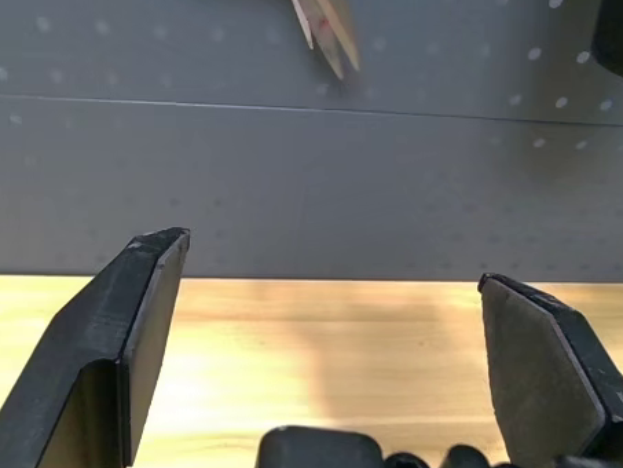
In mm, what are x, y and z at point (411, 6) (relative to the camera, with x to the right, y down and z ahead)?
(42, -95, 229)

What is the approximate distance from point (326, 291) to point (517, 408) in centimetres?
24.3

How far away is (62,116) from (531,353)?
0.235m

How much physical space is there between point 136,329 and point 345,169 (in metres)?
0.221

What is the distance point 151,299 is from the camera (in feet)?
0.291

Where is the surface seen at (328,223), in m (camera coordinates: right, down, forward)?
(0.009, -0.006, 0.320)

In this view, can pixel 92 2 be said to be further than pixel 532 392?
Yes

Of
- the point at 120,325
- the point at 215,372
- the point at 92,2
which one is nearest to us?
the point at 120,325

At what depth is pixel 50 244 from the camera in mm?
315

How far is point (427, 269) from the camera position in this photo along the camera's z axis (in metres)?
0.354

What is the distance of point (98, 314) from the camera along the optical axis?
0.082 metres

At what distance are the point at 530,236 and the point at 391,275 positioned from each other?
9.0cm

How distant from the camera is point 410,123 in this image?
0.273m

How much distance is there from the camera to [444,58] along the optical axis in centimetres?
24.9

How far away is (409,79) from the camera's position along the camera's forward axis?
255 millimetres

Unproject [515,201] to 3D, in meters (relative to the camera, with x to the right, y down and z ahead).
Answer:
(0.119, -0.019, 0.319)

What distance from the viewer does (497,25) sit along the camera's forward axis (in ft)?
0.786

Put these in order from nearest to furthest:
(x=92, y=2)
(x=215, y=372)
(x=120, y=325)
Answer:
(x=120, y=325) → (x=92, y=2) → (x=215, y=372)

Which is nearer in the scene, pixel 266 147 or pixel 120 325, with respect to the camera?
pixel 120 325

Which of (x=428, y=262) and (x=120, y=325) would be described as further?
(x=428, y=262)

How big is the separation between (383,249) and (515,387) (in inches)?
9.22

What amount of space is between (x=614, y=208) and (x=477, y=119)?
121 mm

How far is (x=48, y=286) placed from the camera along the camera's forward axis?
339mm
